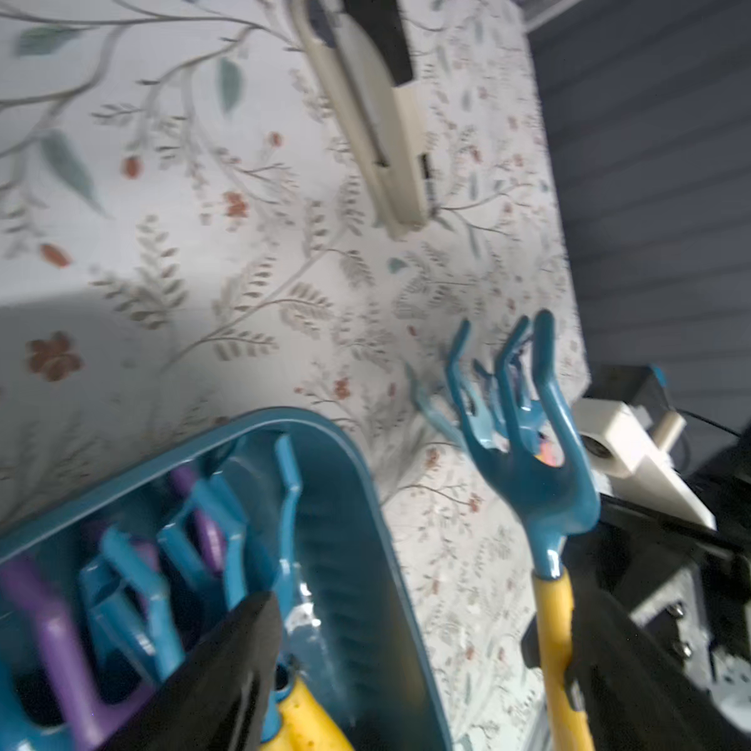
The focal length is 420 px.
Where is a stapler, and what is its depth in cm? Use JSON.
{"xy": [352, 32], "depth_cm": 24.7}
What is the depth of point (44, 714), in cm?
14.4
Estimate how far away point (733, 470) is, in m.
0.274
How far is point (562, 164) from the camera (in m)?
0.636
